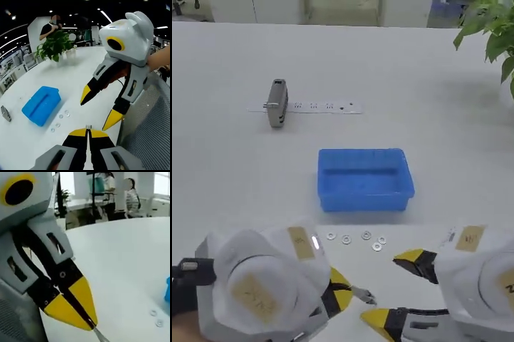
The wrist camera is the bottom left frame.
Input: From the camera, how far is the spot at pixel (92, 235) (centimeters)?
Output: 63.7 centimeters
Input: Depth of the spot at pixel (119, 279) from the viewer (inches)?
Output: 12.9 inches
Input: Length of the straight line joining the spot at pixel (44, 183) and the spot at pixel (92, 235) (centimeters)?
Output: 54.5 centimeters
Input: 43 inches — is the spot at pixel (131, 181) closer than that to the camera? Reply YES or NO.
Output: NO
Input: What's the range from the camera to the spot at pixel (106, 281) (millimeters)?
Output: 325 millimeters
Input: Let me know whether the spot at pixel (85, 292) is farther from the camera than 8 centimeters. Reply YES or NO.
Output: YES
